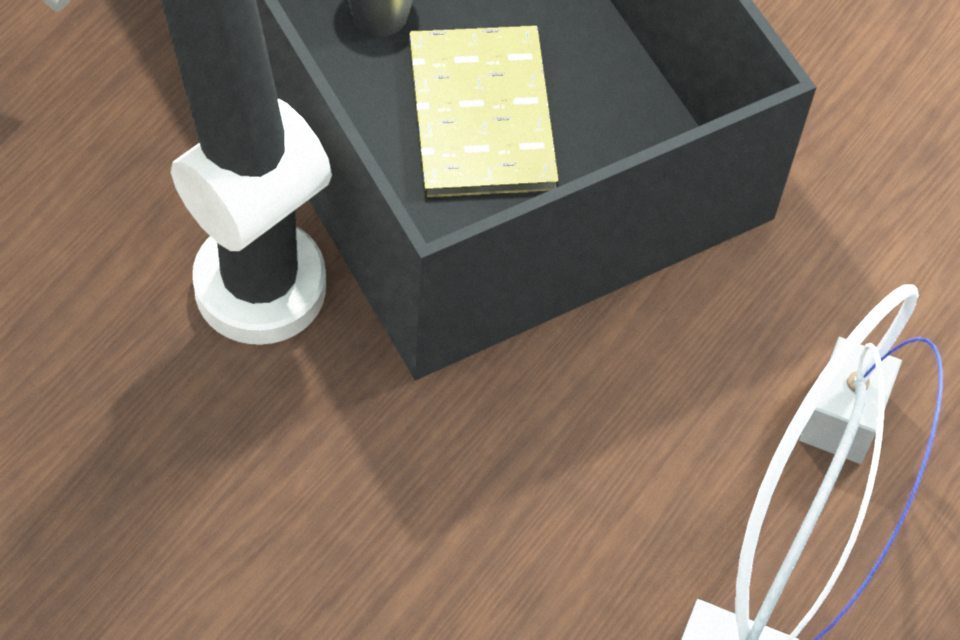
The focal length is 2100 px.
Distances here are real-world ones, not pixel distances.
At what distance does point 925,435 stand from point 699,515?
233 millimetres

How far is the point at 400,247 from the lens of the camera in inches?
71.41

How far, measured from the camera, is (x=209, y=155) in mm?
1770

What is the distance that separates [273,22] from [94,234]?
290mm

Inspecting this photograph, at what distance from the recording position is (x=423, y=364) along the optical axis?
1.939 meters

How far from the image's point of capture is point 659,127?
2113 millimetres

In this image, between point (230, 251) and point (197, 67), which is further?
point (230, 251)

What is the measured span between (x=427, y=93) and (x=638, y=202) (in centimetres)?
31.1

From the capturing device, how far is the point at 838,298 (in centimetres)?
202.7

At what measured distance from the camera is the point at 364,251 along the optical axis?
6.345 ft

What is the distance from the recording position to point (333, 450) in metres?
1.919

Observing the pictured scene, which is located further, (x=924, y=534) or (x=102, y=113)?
(x=102, y=113)

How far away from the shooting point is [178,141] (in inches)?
81.82

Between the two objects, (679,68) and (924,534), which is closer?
(924,534)

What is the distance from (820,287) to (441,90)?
42.4 centimetres

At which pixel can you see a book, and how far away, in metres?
(482, 112), 2.090 metres

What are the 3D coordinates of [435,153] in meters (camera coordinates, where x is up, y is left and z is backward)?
(0.164, 0.044, -2.063)

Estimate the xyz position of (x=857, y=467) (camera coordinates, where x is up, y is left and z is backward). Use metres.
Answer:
(-0.136, -0.349, -1.937)
